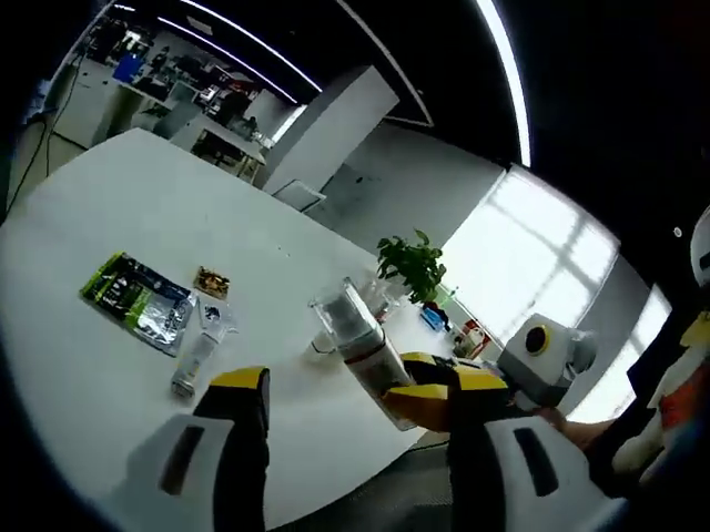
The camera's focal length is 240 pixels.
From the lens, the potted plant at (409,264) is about 1.05 m away.
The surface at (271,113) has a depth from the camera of 4.41 m.
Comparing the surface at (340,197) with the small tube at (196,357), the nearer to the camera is the small tube at (196,357).
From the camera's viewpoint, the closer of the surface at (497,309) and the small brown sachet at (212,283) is the small brown sachet at (212,283).
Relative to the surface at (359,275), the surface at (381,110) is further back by 1.67 m.
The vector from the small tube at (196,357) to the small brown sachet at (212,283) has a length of 0.18 m.
